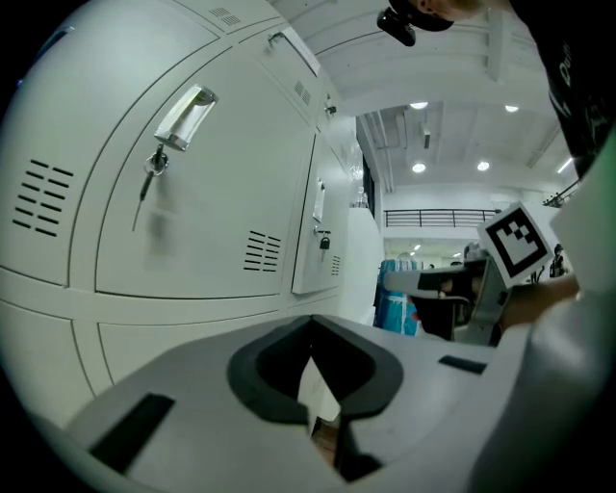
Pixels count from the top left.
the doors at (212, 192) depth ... 15.6 cm.
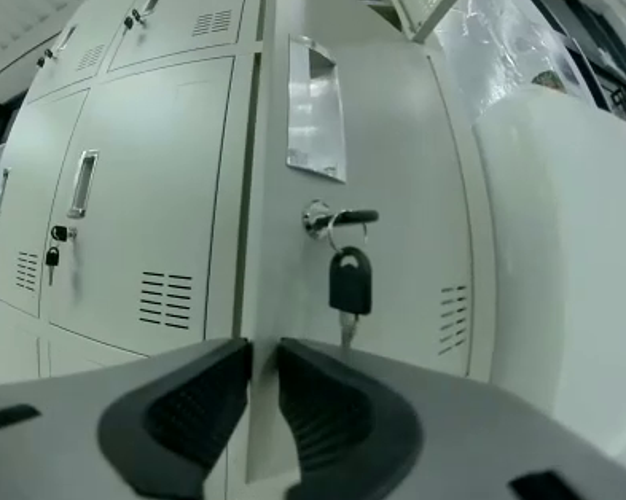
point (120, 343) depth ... 22.8 cm.
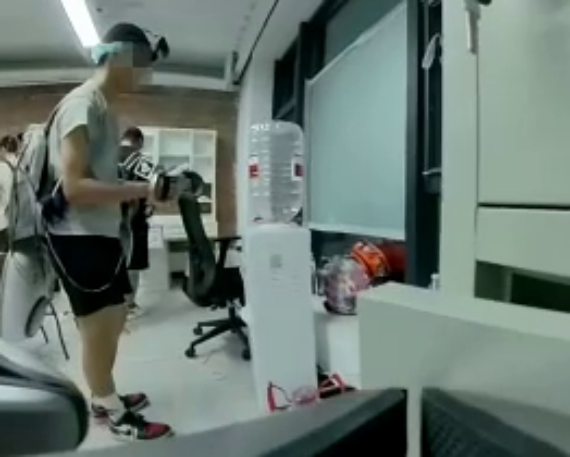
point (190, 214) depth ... 214.7 cm.
